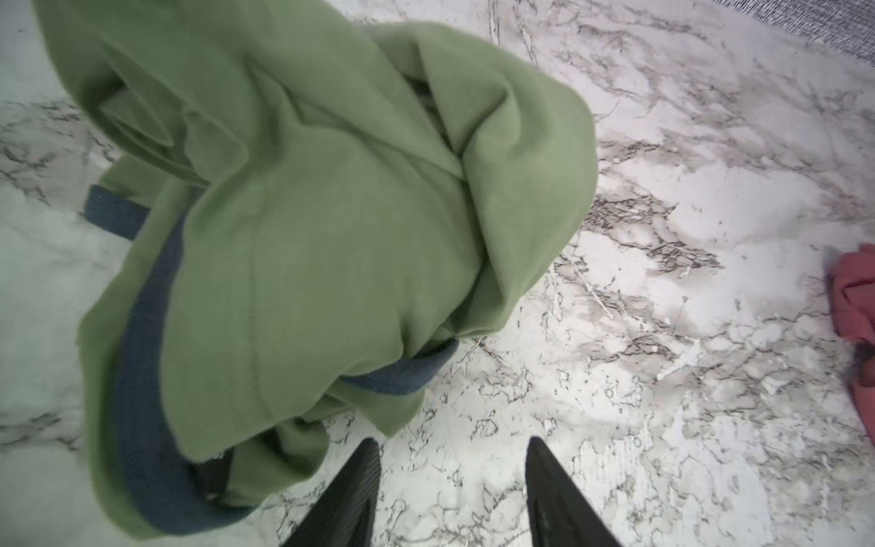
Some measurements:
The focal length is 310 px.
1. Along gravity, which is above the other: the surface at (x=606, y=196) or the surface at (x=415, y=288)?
The surface at (x=415, y=288)
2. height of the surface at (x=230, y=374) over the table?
9 cm
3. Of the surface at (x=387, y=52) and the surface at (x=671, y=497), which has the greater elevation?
The surface at (x=387, y=52)
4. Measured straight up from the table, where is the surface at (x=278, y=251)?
9 cm
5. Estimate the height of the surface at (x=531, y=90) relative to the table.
11 cm
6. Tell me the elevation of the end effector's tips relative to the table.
8 cm
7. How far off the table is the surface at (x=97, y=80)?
9 cm
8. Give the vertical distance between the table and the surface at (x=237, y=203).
9 cm
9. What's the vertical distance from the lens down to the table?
18 cm
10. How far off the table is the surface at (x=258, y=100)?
10 cm
